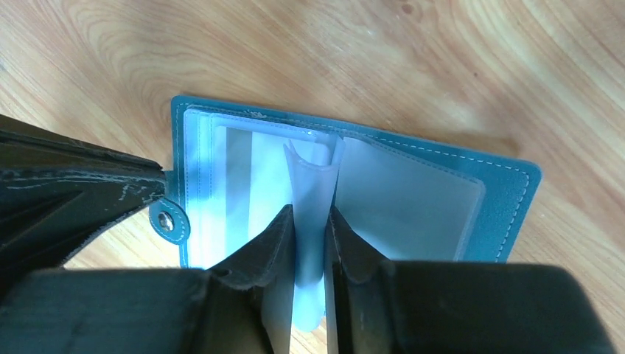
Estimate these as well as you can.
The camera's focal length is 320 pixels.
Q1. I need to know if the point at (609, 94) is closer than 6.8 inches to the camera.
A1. yes

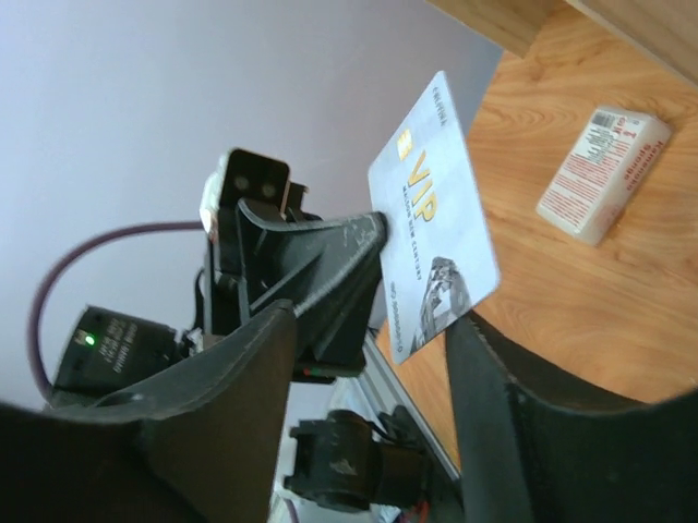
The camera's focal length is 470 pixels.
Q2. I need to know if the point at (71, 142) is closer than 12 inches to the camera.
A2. no

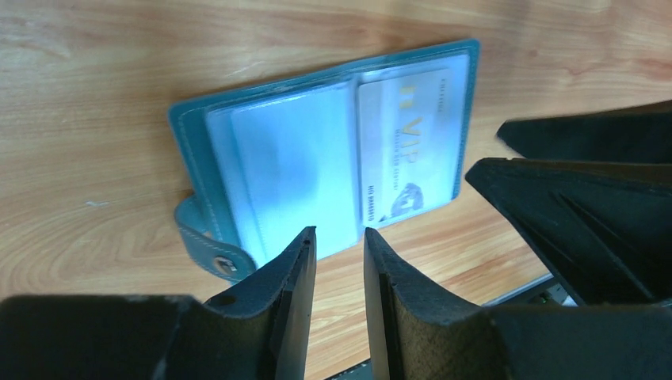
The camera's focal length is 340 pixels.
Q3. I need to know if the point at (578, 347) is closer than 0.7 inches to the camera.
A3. no

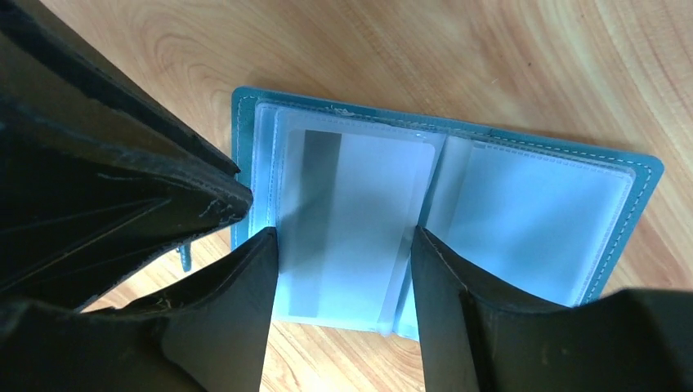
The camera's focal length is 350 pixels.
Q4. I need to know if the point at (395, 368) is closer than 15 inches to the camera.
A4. yes

